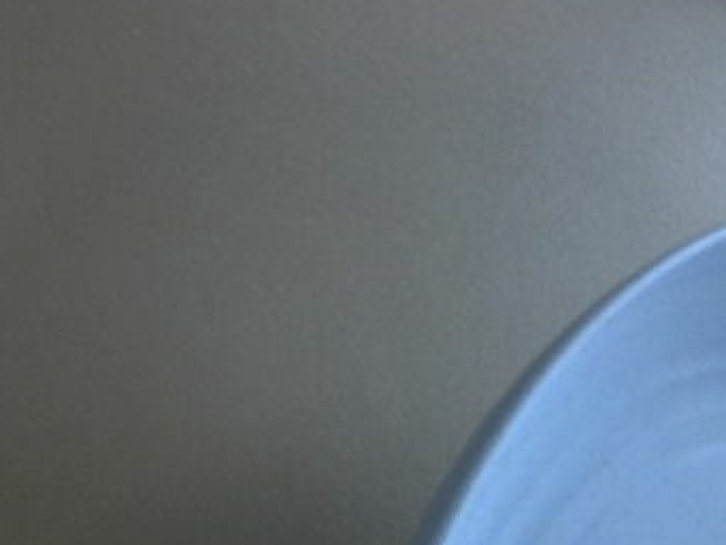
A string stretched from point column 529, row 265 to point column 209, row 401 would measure 9.8 cm.
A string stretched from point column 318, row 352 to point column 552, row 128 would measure 9.5 cm.
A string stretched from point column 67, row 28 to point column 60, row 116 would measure 2.0 cm.
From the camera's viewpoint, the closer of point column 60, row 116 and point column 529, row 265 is point column 60, row 116.
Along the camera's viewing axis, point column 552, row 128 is 28.4 cm out.
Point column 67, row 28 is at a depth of 22.4 cm.
